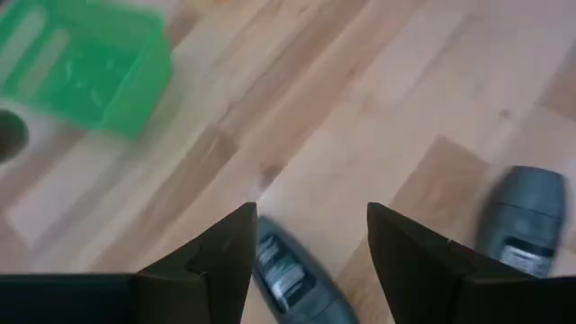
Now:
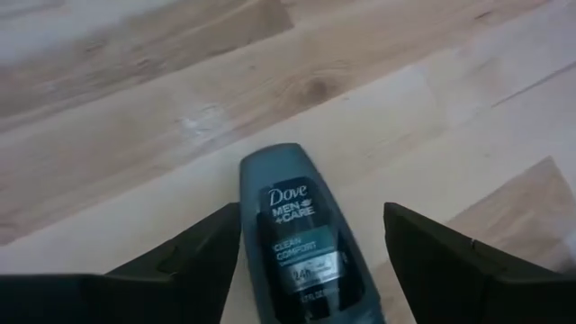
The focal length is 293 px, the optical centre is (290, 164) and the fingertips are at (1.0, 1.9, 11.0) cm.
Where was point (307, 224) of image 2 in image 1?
[277, 257]
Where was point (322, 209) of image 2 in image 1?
[283, 246]
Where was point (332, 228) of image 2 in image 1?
[290, 254]
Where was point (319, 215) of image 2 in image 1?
[282, 250]
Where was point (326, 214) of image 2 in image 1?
[285, 247]
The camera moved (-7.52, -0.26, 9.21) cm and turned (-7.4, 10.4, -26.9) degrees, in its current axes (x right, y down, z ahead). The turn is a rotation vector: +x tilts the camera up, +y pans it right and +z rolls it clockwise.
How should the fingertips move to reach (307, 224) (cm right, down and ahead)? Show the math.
In image 1: (277, 257)
Lens distortion: small
With the camera's turn undone = (277, 257) rotated by (7.4, -10.4, 26.9) degrees = (193, 192)
Shift in x = 193 − 307 = -114 px
Pixels from centre = 193 − 290 = -97 px
Depth = (focal length × move right − pixels from centre × move ahead) / shift = (293 × (-7.52) − (-97) × 9.21) / (-114) = (-2203.36 − (-893.37)) / (-114) = -1309.99 / (-114) = 11.5 cm
Right of the camera = (x − centre x) × depth / focal length = (307 − 290) × 11.5 / 293 = 0.7 cm
Down from the camera = (y − centre y) × depth / focal length = (224 − 164) × 11.5 / 293 = 2.4 cm
Offset = (right, down, depth) − fingertips = (0.7, 2.4, 11.5) − (1.0, 1.9, 11.0) = (-0.3, 0.5, 0.5) cm
Between the fingers? yes
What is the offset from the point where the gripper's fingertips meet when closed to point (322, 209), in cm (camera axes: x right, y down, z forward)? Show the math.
In image 1: (283, 246)
Lens distortion: small
With the camera's turn undone = (283, 246) rotated by (7.4, -10.4, 26.9) degrees = (203, 185)
Shift in x = 203 − 322 = -119 px
Pixels from centre = 203 − 290 = -87 px
Depth = (focal length × move right − pixels from centre × move ahead) / shift = (293 × (-7.52) − (-87) × 9.21) / (-119) = (-2203.36 − (-801.27)) / (-119) = -1402.09 / (-119) = 11.8 cm
Right of the camera = (x − centre x) × depth / focal length = (322 − 290) × 11.8 / 293 = 1.3 cm
Down from the camera = (y − centre y) × depth / focal length = (209 − 164) × 11.8 / 293 = 1.8 cm
Offset = (right, down, depth) − fingertips = (1.3, 1.8, 11.8) − (1.0, 1.9, 11.0) = (0.3, -0.1, 0.8) cm
Between the fingers? maybe
